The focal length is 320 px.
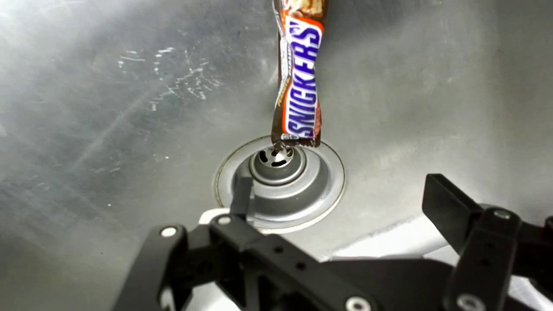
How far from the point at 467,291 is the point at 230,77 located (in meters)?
0.176

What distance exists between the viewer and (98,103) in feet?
0.676

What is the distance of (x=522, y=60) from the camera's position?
0.217 meters

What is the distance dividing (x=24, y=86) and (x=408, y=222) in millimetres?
339

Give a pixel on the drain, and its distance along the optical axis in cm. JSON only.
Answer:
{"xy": [281, 190], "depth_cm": 31.4}

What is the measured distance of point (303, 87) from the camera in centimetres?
18.6

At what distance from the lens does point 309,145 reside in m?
0.224

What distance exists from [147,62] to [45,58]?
5.6cm

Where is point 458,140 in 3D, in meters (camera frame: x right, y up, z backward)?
(0.148, 0.009, -0.261)

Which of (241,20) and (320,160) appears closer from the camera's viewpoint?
(241,20)

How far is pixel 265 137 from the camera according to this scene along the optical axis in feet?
0.808

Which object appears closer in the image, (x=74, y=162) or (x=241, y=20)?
(x=241, y=20)

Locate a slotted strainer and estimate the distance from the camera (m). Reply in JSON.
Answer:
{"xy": [276, 157], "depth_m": 0.295}

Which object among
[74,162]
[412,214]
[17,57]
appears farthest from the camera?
[412,214]

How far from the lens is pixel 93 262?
294mm

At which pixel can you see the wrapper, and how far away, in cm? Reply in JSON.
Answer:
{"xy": [298, 103], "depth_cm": 19.4}

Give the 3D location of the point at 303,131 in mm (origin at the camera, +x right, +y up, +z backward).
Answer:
(16, 14, -210)

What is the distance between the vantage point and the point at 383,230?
1.096 feet

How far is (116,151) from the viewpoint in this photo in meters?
0.230

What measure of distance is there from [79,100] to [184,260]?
155 millimetres
